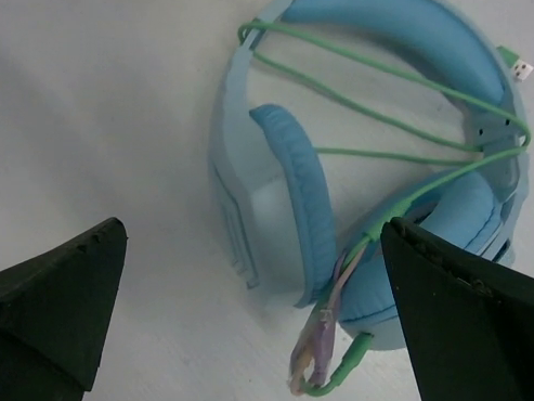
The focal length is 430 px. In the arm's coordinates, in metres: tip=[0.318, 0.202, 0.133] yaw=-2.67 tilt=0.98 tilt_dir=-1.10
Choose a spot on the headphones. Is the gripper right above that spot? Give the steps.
Headphones: pixel (267, 172)
Going straight down, the gripper lands at: (255, 227)
Offset right in the picture: about 0.006 m
Offset up in the picture: about 0.026 m
Picture right, in the arm's axes = (cos(yaw), sin(yaw)) = (cos(-2.67), sin(-2.67)) = (-0.891, -0.454)
Picture up, in the arm's axes = (-sin(yaw), cos(yaw)) = (0.454, -0.891)
Move = offset right * picture right + offset up * picture up = 0.006 * (-0.891, -0.454) + 0.026 * (0.454, -0.891) = (0.006, -0.026) m
Goal = tip + move = (0.318, 0.202) + (0.006, -0.026) = (0.324, 0.176) m
Length of the move = sqrt(0.006^2 + (-0.026)^2) = 0.027 m
Lined up (within 0.02 m)? 0.027 >= 0.02, so no
